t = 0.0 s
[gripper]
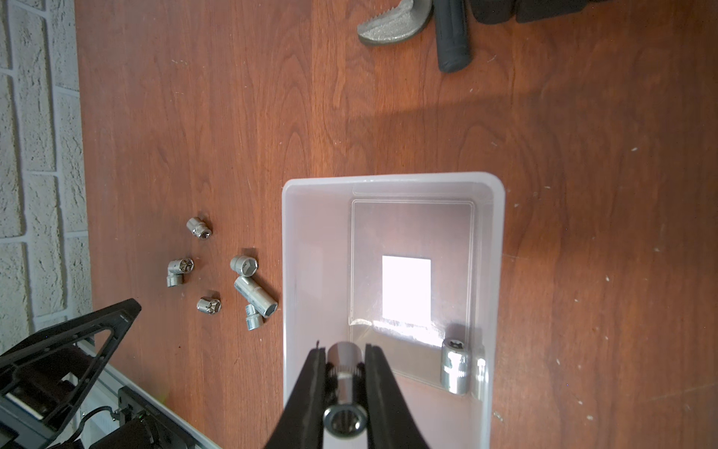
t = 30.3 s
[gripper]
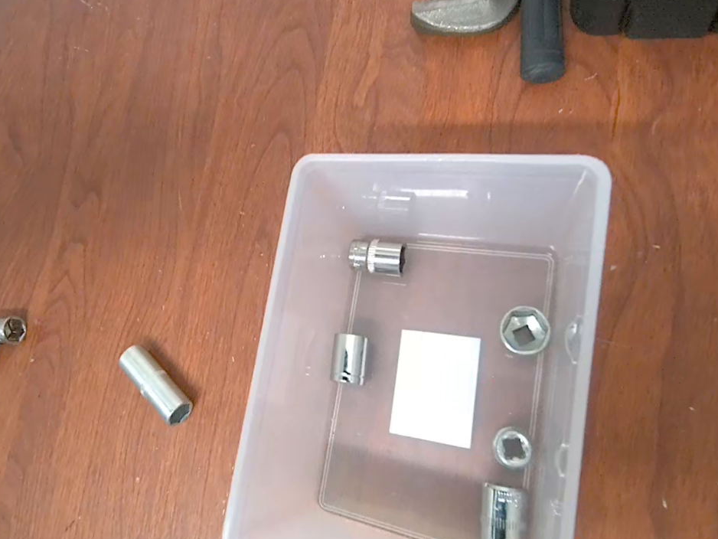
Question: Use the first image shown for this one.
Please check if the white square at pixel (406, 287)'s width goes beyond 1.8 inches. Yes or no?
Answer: no

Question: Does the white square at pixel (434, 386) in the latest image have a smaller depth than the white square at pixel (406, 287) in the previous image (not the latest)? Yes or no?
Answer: no

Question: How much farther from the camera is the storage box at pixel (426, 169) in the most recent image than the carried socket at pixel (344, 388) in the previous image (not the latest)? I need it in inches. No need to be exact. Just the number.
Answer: 5

